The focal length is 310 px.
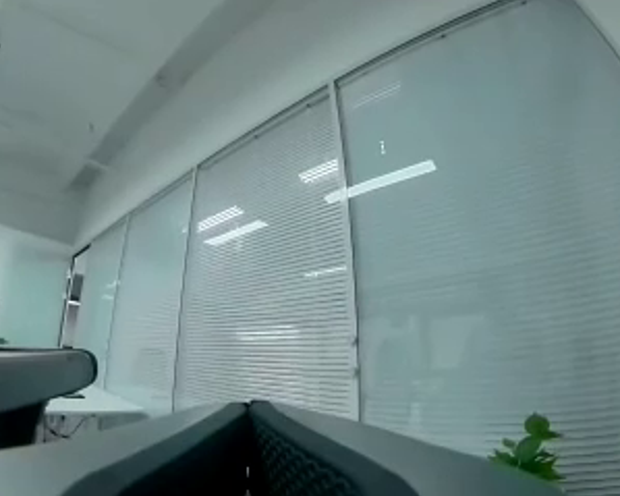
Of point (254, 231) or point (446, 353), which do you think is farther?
point (254, 231)

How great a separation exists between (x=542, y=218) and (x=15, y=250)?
5.439 m

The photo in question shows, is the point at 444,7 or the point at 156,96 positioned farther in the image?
the point at 156,96

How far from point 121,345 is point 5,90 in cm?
310.9

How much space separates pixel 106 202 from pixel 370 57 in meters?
3.544

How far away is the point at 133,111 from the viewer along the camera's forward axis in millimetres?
3141

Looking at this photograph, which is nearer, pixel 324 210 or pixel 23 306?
pixel 324 210

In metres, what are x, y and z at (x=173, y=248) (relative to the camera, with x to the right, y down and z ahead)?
(-0.986, -0.002, 2.127)

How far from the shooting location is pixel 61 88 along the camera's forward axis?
2444mm

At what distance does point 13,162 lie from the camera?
3.301 metres

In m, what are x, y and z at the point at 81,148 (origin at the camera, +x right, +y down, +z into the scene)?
(-2.956, -1.352, 3.363)

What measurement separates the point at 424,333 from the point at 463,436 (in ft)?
1.123

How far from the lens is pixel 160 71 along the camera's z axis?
271.6cm

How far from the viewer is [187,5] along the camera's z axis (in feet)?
6.509

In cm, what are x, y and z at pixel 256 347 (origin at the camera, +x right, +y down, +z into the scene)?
(-24.4, 46.7, 140.9)

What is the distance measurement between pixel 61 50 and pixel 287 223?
2808mm

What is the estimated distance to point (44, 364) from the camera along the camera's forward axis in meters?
0.120

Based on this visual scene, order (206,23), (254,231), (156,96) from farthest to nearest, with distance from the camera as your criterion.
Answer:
(156,96) > (206,23) > (254,231)

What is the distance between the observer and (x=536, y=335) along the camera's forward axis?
0.813 meters

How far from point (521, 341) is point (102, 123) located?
162.25 inches

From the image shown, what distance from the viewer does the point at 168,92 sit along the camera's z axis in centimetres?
297.1

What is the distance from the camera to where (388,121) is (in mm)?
1297

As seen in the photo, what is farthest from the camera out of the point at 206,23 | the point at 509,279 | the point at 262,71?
the point at 206,23
